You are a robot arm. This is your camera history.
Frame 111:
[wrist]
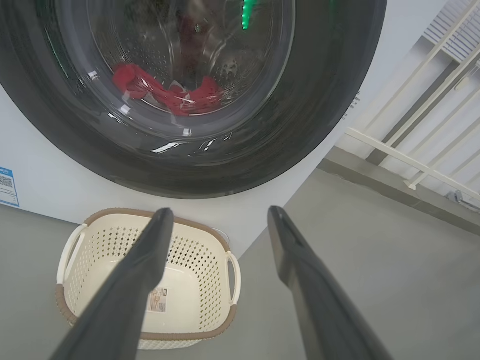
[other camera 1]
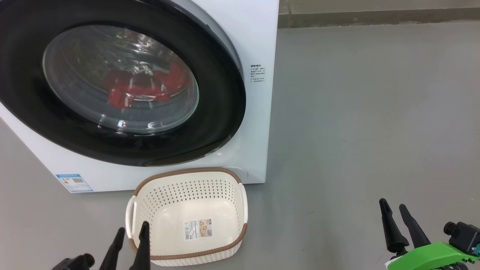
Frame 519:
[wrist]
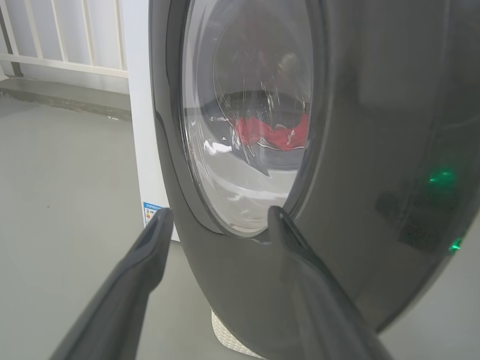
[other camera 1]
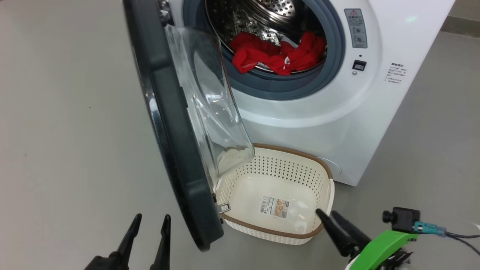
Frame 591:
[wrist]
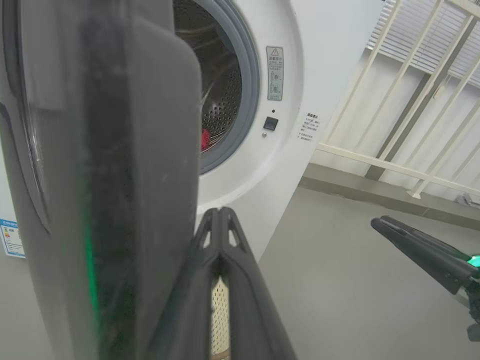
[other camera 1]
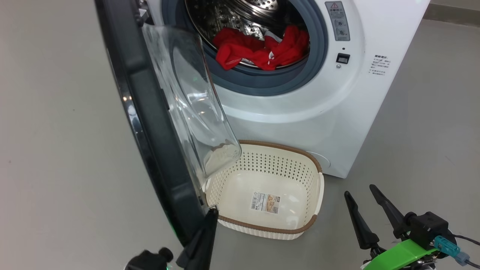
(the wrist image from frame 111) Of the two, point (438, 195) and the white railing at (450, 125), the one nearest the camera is the white railing at (450, 125).
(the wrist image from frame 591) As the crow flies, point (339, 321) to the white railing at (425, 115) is 48.7 inches.
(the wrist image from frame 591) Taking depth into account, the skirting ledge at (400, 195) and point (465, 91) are 24.6 inches apart.
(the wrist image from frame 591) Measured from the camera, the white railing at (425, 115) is 53.7 inches away.
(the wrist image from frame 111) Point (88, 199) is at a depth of 18.4 inches.
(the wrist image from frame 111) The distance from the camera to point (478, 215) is 63.2 inches.
